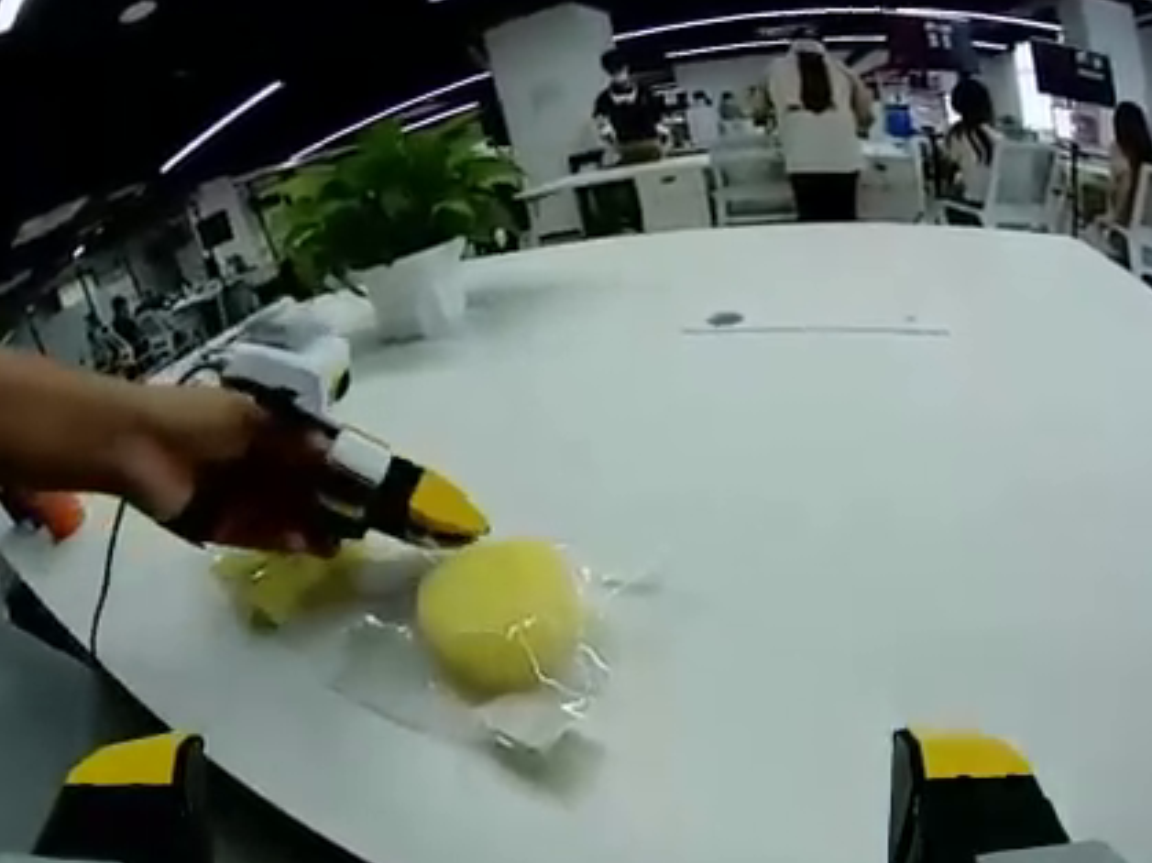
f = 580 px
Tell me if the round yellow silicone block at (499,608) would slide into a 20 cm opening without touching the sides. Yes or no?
yes

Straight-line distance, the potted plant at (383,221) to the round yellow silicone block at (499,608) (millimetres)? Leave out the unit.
643

